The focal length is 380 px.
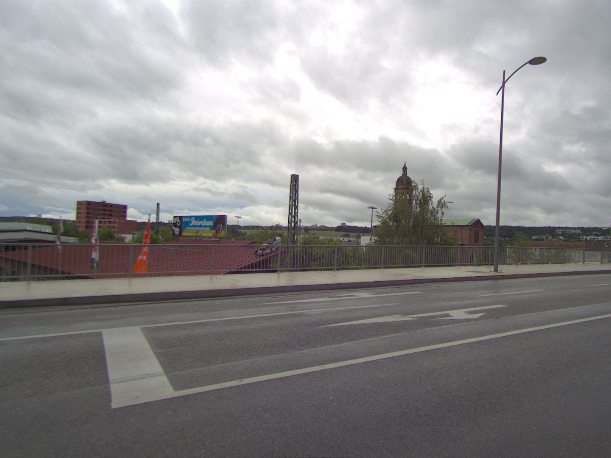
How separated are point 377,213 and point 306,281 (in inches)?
925

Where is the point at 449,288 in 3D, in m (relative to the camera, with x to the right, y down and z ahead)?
(3.22, 1.28, 8.28)

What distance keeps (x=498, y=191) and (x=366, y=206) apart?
3118cm

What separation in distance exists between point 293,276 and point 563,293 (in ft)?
21.4

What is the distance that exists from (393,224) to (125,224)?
22405mm

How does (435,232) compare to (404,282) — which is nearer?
(404,282)

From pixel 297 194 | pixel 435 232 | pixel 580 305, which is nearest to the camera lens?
pixel 580 305

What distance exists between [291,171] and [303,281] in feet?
45.4

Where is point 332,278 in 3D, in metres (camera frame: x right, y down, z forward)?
(0.72, 1.26, 10.02)

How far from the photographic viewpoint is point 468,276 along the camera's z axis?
12.1m

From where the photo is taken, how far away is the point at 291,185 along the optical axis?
22.0 meters

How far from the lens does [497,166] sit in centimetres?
1644

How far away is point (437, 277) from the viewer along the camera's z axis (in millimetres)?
11538

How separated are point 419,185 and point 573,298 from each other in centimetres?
2124

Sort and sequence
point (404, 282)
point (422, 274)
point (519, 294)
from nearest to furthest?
1. point (519, 294)
2. point (404, 282)
3. point (422, 274)

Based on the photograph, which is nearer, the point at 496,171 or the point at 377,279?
the point at 377,279

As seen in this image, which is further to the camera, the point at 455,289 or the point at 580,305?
the point at 455,289

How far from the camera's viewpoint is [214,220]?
35.9 meters

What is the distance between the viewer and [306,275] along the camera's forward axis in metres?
10.7

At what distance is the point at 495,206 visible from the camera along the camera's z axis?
16.2m

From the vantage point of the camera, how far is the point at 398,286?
8.41m

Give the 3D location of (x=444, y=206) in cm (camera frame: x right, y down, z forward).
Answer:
(1013, -158, 2701)

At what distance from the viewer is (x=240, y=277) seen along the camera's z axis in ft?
32.8
